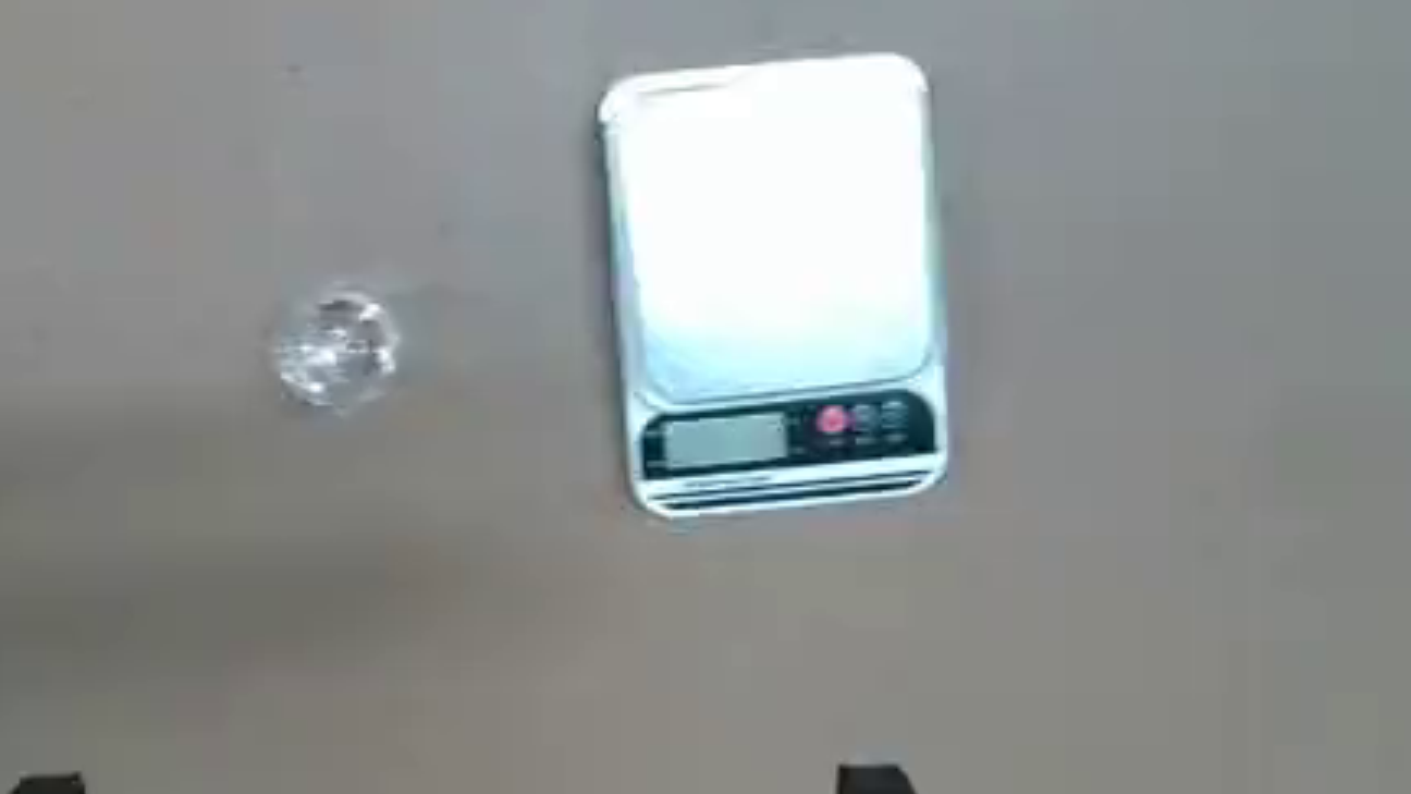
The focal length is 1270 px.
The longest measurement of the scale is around 203 millimeters.
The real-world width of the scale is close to 145 millimeters.
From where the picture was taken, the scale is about 560 millimeters away.
